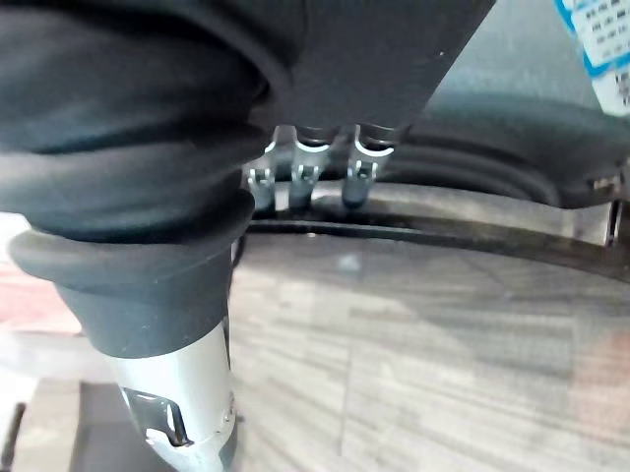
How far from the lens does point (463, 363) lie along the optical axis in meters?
0.204

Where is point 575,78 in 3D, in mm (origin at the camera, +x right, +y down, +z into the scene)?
(152, -97, 166)

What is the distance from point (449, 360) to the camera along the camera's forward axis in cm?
20.6

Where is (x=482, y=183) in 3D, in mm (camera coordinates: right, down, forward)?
(130, -49, 220)

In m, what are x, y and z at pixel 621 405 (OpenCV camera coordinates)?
(0.191, 0.094, 0.176)

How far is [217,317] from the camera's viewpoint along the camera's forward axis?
7.6 cm

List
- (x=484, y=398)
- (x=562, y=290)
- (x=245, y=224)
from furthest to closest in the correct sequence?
(x=484, y=398), (x=562, y=290), (x=245, y=224)

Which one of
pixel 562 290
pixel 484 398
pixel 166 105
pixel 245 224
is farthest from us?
pixel 484 398

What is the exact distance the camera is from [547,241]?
150 millimetres

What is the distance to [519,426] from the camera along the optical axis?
0.186 meters

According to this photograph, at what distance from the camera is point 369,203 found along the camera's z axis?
0.245m

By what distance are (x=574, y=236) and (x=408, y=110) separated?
14.0cm

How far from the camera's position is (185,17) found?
3.2 centimetres

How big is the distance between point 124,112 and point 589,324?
0.630 ft

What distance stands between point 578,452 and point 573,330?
0.322 feet

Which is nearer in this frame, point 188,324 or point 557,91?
point 188,324

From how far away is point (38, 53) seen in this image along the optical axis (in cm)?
2.9

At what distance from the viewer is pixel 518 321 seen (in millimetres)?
146

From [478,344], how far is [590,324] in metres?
0.049

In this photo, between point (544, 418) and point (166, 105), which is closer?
point (166, 105)

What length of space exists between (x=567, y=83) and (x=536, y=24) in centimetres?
3.8

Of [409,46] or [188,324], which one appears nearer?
[409,46]

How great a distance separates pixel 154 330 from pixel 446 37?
7.9 centimetres
